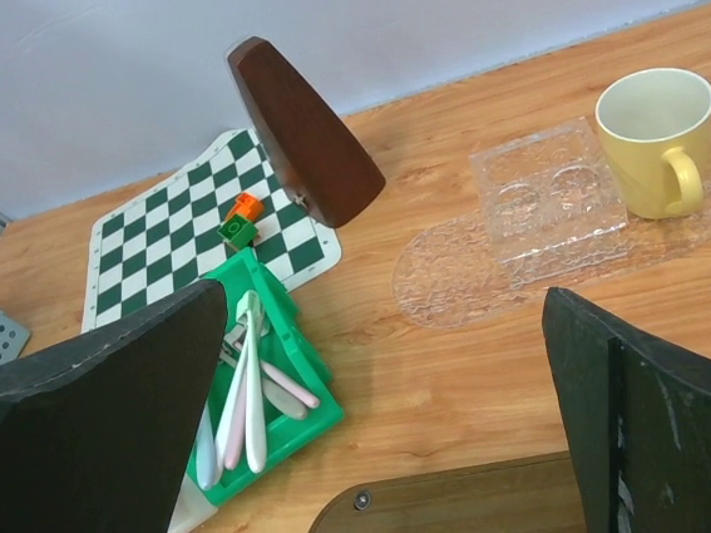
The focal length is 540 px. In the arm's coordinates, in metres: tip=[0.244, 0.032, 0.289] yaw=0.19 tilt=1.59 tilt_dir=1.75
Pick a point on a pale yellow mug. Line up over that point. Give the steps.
Pale yellow mug: pixel (653, 112)
Where the gripper would land: (545, 513)
Gap right in the picture ≈ 0.143 m
Gap up in the picture ≈ 0.270 m
Picture right, in the arm's axes = (cos(yaw), sin(yaw)) = (cos(0.19), sin(0.19)) = (0.982, 0.189)
Picture up, in the arm's axes = (-sin(yaw), cos(yaw)) = (-0.189, 0.982)
Move = gap right × picture right + gap up × picture up = 0.143 × (0.982, 0.189) + 0.270 × (-0.189, 0.982) = (0.089, 0.292) m
New position = tip + move = (0.244, 0.032) + (0.089, 0.292) = (0.333, 0.324) m
Length of the move = √(0.089² + 0.292²) = 0.305 m
Lined up already (within 0.02 m)? 0.305 ≥ 0.02, so no
